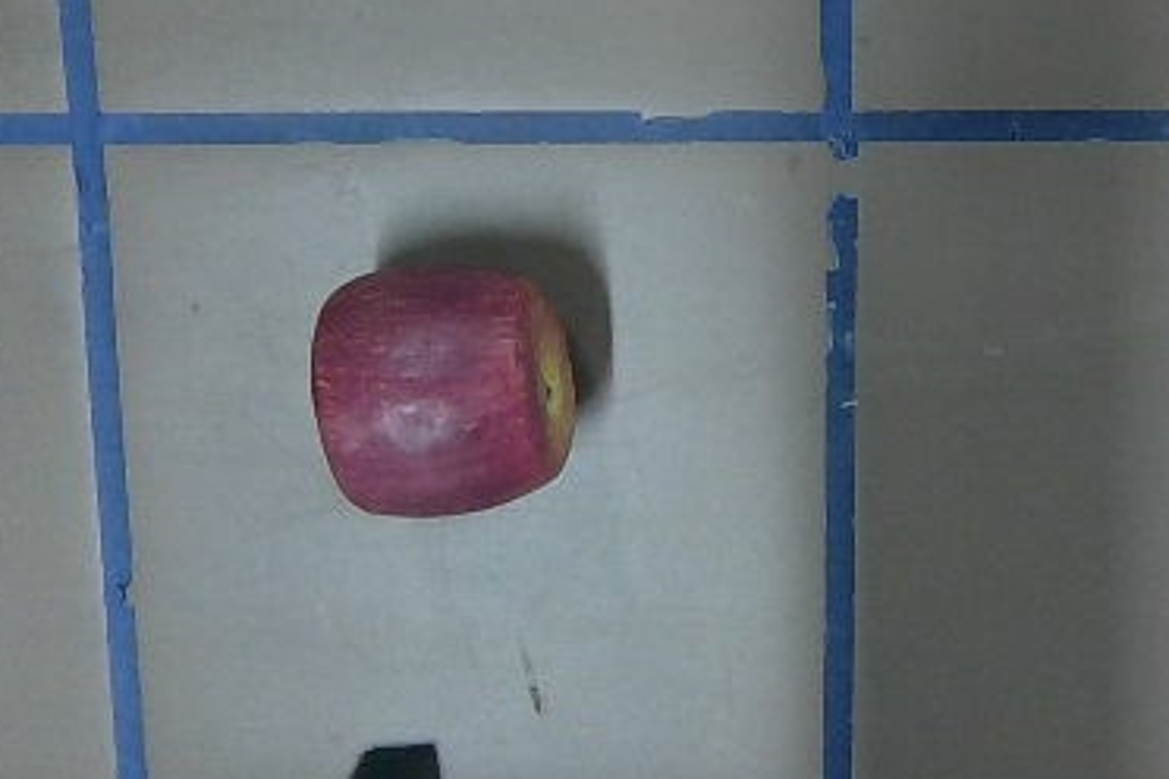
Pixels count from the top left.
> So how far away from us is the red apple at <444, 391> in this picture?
About 40.9 centimetres
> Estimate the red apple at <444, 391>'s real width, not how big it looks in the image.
About 7.6 centimetres
